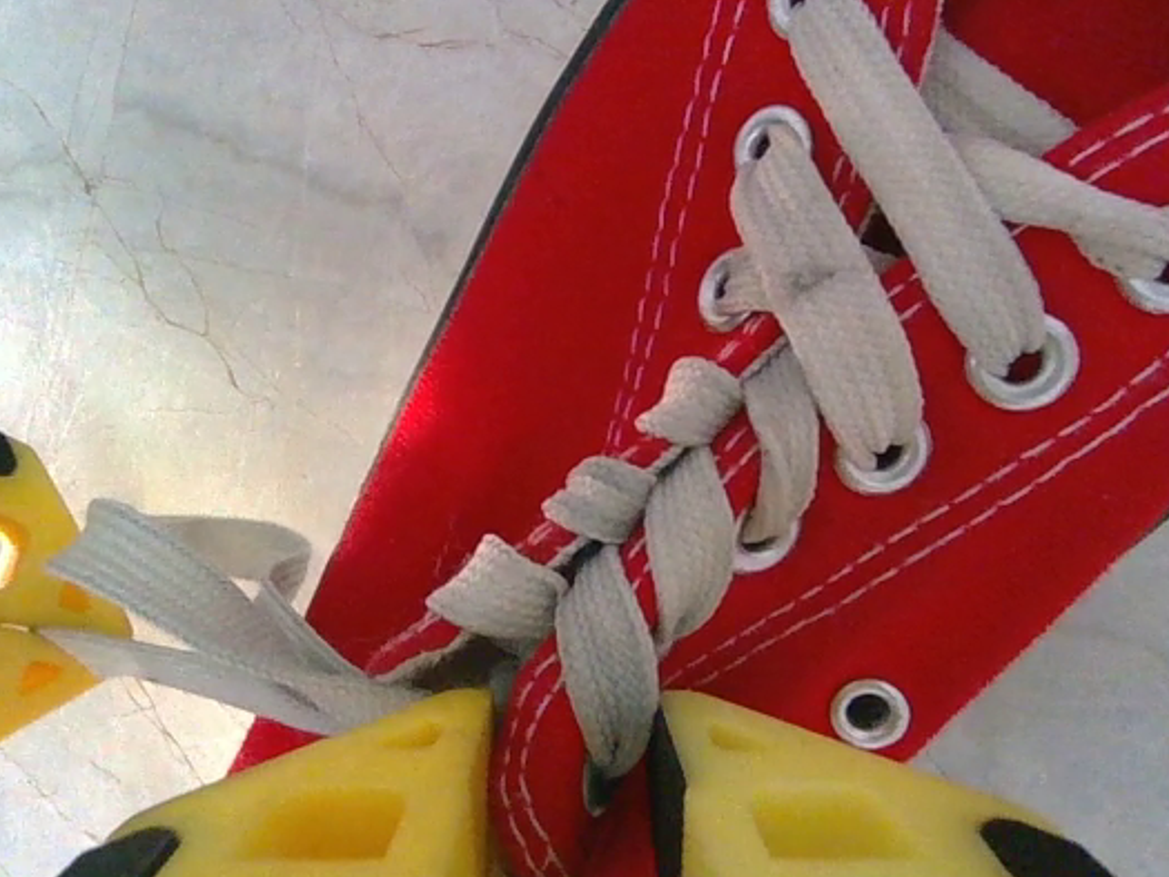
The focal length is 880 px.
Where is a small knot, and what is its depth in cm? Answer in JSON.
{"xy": [700, 401], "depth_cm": 8.5}
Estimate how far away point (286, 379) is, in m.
0.160
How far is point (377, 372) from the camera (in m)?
0.153
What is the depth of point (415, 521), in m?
0.113
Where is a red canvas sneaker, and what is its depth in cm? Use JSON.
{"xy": [744, 452], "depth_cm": 8.4}
